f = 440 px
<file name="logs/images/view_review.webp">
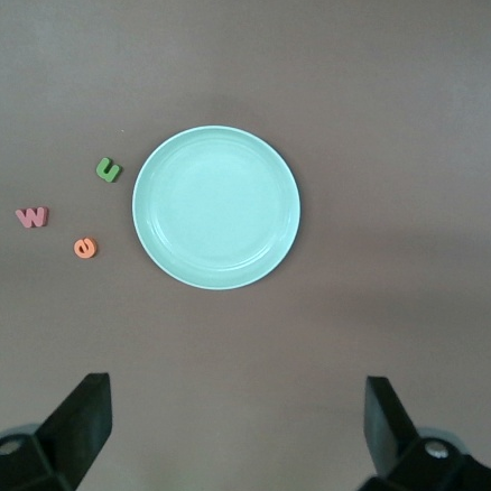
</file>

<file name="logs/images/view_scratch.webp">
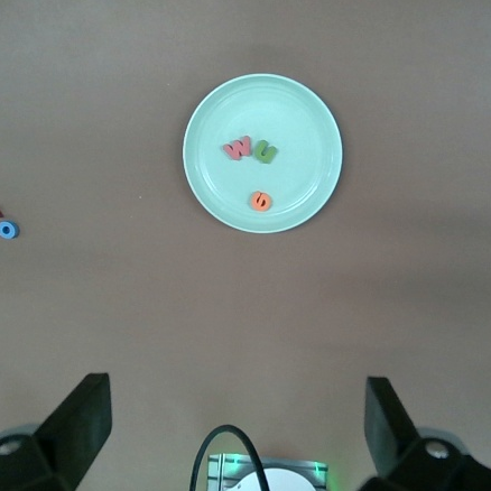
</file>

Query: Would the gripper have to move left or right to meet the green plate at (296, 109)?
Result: right
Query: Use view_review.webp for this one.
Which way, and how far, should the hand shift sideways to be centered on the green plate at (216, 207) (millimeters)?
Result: left 52
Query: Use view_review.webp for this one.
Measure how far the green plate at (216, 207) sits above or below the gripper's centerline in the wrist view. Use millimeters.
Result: up 41
